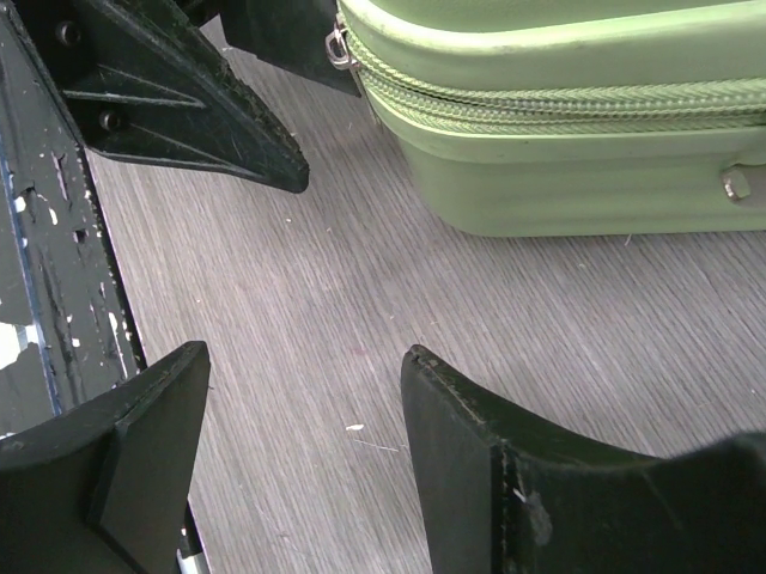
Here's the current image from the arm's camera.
If you ran np.flipud on the photo, which side would the luggage at pixel (597, 116) appear on, right or left?
right
Coming at the luggage at pixel (597, 116) from the same side as the zip at pixel (724, 104): is that the left or right in the camera image?
right
If the camera pans left, will the zip at pixel (724, 104) drift toward the middle of the frame?
no
